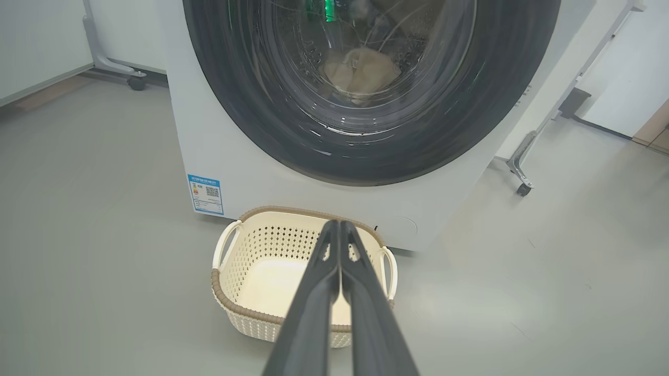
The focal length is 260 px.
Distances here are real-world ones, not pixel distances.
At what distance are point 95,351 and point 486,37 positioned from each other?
685 mm

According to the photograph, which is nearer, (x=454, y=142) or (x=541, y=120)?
(x=454, y=142)

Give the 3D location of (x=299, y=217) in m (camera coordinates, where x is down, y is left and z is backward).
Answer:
(0.035, 0.072, -0.509)

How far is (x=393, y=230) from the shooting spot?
60.7cm

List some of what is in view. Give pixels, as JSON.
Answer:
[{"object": "clothes", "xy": [360, 70]}, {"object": "basket", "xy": [245, 250]}]

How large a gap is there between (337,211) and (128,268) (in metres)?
0.395

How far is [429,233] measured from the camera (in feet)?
1.967

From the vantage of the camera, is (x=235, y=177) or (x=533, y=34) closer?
(x=533, y=34)

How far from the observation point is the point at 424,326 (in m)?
0.575

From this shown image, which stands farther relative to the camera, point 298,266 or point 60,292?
point 298,266

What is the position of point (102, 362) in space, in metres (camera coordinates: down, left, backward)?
(0.218, 0.313, -0.320)

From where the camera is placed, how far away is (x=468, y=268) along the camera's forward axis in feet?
2.524

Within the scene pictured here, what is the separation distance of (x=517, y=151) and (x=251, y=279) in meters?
1.210

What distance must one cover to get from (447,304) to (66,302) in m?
0.751

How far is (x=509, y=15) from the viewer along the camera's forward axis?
319mm

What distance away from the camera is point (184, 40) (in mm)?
367

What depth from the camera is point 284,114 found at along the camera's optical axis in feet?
1.387

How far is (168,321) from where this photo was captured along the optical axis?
38.7 centimetres
